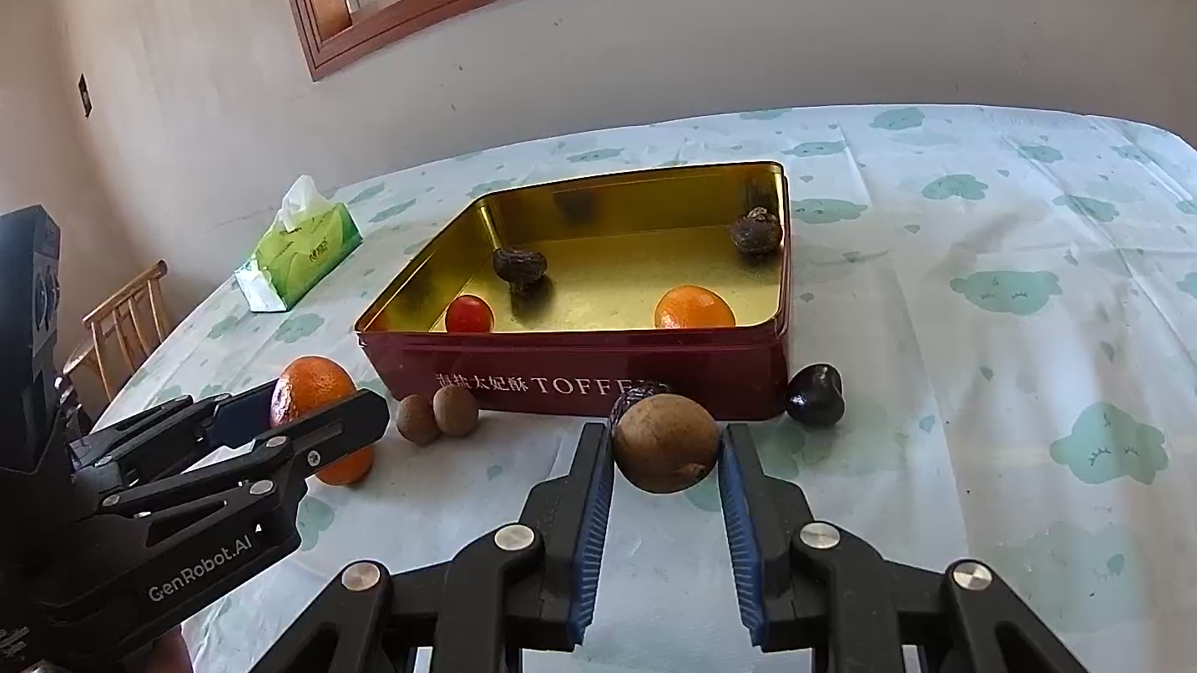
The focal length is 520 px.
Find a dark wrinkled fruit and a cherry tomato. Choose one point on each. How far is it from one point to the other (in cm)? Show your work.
Dark wrinkled fruit: pixel (814, 403), depth ≈ 20.4 cm
Cherry tomato: pixel (466, 316), depth ≈ 29.4 cm
Gap in the image plane ≈ 18.5 cm
Depth gap = 29.4 − 20.4 = 9.0 cm
Total distance = √(gap in the image plane² + depth gap²) = √(18.5² + 9.0²) = 20.6 cm
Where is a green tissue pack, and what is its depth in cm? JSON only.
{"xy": [313, 234], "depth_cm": 44.8}
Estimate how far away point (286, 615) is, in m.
0.161
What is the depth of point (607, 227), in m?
0.385
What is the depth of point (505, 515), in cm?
20.2
